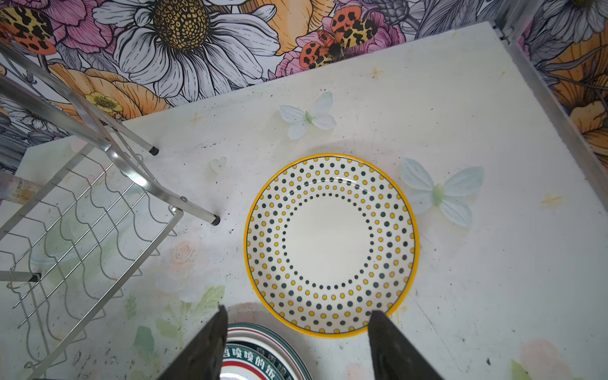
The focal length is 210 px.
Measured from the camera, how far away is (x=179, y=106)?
0.492m

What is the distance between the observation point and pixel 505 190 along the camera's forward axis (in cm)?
28.9

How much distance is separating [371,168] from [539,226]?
0.715 feet

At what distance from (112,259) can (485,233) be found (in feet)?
1.947

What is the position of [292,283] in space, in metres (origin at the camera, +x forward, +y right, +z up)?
(0.272, -0.008, -0.101)

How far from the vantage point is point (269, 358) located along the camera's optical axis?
24.9 centimetres

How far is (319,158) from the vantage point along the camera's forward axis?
302 mm

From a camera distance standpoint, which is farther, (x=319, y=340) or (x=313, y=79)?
(x=313, y=79)

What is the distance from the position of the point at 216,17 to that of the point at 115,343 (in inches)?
20.43

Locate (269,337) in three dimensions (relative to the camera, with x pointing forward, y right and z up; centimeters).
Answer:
(25.9, -3.5, -15.7)

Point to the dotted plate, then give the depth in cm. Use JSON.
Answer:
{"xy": [328, 243], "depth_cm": 29.0}

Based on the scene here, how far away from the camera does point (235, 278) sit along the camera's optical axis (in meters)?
0.326

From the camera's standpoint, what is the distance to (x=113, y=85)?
447 mm

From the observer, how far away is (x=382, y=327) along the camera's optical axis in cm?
8.0

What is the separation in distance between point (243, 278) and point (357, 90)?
36.8cm

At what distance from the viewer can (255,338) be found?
260 mm

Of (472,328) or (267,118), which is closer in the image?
(472,328)

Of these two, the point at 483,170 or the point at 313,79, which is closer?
the point at 483,170
